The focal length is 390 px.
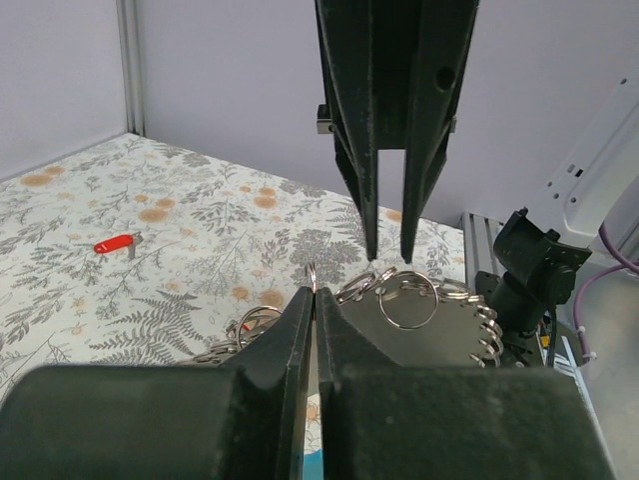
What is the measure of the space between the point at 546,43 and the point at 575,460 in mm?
743

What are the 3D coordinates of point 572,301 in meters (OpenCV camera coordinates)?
(0.380, 0.085, 0.582)

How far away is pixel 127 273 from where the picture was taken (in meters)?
0.466

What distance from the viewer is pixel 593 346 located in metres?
0.504

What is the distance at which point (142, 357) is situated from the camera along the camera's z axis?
0.375 meters

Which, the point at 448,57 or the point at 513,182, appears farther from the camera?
the point at 513,182

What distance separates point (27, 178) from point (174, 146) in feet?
0.884

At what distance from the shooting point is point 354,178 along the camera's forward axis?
0.696ft

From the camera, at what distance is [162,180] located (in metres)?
0.671

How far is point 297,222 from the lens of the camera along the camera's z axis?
63.4 cm

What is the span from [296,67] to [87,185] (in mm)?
416

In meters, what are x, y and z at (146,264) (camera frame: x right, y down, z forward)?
(-0.220, 0.024, 0.486)

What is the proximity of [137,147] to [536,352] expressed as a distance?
2.491ft

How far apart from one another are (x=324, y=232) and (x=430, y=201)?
0.919ft

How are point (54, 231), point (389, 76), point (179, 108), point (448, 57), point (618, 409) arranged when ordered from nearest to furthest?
point (448, 57) < point (389, 76) < point (618, 409) < point (54, 231) < point (179, 108)

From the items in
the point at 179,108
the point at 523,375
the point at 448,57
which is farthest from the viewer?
the point at 179,108

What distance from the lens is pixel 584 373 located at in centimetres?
45.8

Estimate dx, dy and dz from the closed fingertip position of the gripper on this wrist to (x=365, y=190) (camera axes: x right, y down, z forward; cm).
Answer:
(2.4, -4.3, 2.6)

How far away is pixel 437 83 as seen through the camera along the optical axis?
0.162m

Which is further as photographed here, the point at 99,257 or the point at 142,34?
the point at 142,34

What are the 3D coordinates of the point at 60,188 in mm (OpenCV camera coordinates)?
(-403, -87, 593)

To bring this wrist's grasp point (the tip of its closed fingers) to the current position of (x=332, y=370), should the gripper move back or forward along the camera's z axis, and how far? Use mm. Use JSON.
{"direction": "back", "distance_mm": 76}

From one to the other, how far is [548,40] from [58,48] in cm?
79.8

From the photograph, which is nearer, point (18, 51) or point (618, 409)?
point (618, 409)

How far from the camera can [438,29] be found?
6.04 inches

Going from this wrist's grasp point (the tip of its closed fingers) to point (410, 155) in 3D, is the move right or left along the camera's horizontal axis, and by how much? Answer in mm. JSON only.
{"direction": "right", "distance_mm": 42}

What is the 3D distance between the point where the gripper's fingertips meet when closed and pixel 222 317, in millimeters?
313
